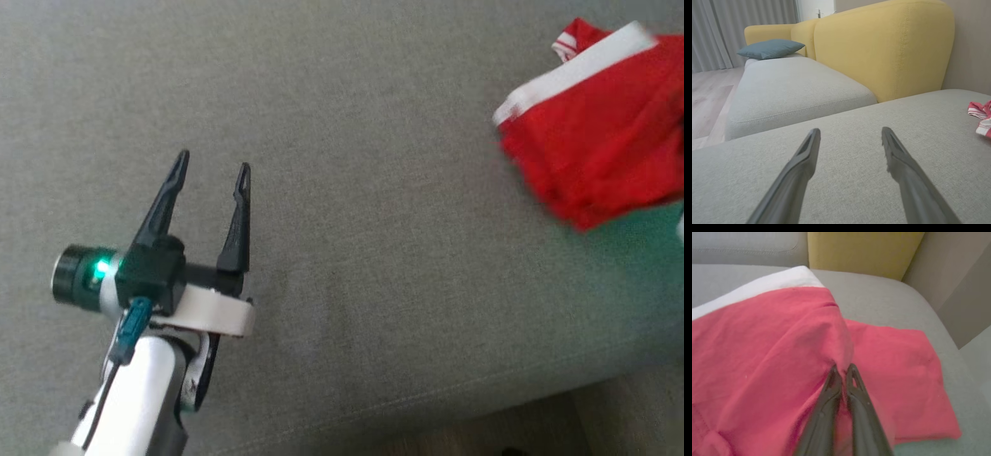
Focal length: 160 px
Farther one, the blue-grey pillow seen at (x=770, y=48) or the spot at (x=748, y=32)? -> the spot at (x=748, y=32)
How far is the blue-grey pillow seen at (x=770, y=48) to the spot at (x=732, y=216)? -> 1.532 m
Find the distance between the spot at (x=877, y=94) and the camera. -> 0.693 m
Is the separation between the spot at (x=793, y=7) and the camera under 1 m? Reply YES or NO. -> NO
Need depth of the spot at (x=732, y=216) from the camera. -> 0.172 m
